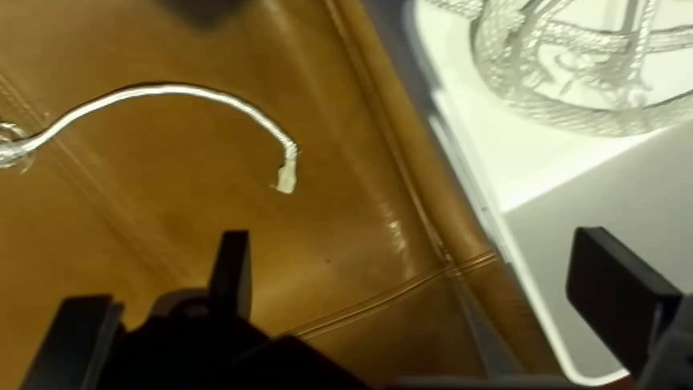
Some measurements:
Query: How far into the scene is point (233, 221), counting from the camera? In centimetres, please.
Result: ~46.1 centimetres
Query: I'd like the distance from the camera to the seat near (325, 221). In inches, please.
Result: ~18.6 inches
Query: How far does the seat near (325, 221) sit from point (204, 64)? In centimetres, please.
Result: ~15.8 centimetres
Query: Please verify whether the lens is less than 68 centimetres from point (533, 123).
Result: yes
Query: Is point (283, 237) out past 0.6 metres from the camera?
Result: no
